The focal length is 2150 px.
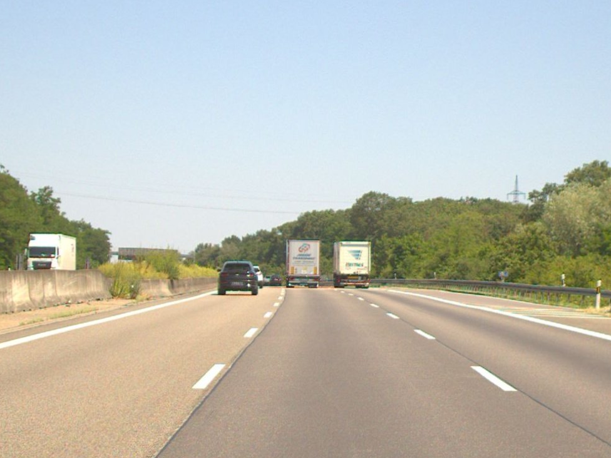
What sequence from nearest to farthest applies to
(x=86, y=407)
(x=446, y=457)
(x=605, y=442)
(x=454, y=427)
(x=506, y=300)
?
(x=446, y=457) → (x=605, y=442) → (x=454, y=427) → (x=86, y=407) → (x=506, y=300)

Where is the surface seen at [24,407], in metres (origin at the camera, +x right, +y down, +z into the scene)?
(-2.74, 1.73, 20.99)

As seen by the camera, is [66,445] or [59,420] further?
[59,420]

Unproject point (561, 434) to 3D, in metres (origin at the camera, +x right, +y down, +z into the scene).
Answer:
(2.21, 1.76, 18.47)

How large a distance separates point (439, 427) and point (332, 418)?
3.95 feet

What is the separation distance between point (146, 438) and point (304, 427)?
1.82 meters

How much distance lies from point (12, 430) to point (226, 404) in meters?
3.88

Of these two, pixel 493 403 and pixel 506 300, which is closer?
pixel 493 403

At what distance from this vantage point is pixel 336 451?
16723mm

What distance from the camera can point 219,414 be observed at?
20387mm

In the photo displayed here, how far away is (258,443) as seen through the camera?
17389 mm

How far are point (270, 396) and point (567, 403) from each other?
318 cm

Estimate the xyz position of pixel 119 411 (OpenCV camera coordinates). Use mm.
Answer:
(-1757, 1721, 20337)

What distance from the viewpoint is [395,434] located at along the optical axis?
59.8 feet

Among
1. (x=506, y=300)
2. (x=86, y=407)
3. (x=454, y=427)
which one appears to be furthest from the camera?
(x=506, y=300)

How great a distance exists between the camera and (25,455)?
16078 millimetres

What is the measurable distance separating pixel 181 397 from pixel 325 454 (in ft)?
20.1

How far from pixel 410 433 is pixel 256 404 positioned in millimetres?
3787

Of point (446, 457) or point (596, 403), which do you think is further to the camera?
point (596, 403)

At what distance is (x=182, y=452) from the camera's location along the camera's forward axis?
16.4 m

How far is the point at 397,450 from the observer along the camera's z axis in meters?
16.8

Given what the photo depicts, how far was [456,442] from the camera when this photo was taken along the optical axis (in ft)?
57.7

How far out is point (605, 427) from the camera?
19.4 m
